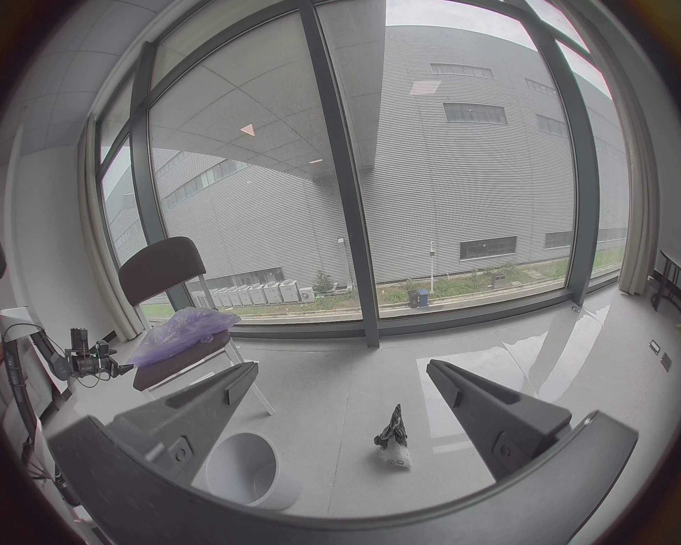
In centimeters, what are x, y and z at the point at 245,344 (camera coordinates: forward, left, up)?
(115.6, 65.1, -49.3)

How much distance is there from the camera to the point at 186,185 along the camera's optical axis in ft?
3.108

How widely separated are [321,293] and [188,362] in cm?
74.3

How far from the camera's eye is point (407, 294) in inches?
37.67

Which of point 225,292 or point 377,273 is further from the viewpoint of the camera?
point 225,292

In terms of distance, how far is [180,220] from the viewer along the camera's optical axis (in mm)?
1053

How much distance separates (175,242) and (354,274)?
879 mm

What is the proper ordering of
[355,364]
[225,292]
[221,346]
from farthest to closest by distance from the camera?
[225,292] → [355,364] → [221,346]

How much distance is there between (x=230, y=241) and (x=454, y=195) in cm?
124.6

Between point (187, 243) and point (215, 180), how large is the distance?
49.1 cm

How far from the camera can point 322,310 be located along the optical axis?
110.5cm

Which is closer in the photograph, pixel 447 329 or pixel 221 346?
pixel 221 346

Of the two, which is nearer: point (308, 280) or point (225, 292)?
point (308, 280)

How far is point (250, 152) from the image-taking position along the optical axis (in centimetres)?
78.8

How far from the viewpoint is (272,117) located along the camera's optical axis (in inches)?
25.76

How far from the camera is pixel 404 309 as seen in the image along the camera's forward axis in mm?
994

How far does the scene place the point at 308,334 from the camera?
110.3cm

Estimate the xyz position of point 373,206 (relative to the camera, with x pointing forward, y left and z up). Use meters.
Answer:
(0.813, -0.156, 0.308)

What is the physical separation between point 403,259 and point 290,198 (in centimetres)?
64.3

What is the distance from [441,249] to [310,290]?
737 millimetres

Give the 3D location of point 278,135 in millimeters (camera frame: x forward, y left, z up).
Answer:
(731, 290, 658)

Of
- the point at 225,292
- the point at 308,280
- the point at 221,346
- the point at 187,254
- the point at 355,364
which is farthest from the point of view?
the point at 225,292

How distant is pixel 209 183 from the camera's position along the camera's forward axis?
0.920 metres
